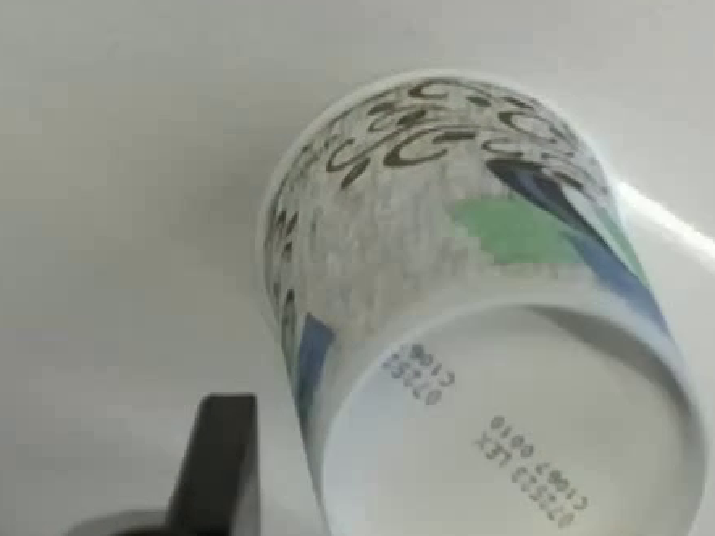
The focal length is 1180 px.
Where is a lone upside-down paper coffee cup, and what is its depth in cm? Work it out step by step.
Position in the image: (496, 406)
Endpoints: (300, 424), (655, 294)
Size in the image = √((655 − 300)² + (424 − 294)²) = 378 px
Actual size ≈ 5.9 cm
Depth = focal length × actual size ÷ size in the image = 1180 × 5.9 ÷ 378 = 18.4 cm
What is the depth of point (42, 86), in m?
0.273
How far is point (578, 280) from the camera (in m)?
0.177
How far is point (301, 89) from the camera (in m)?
0.274
